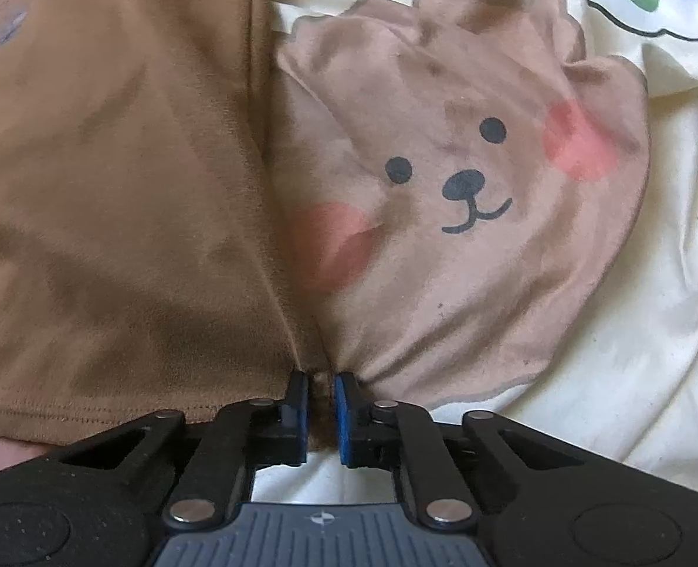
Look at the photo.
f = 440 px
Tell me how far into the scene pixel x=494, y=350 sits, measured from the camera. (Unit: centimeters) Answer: Around 14.5 centimeters.
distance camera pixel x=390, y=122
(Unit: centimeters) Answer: 16.3 centimeters, roughly.
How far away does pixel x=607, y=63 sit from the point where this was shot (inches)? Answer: 4.5 inches, roughly.
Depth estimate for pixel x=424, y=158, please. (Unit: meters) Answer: The depth is 0.161 meters.
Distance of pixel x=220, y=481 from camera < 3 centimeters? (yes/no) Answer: no
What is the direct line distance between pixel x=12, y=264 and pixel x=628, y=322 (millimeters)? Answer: Straight line: 253 millimeters.
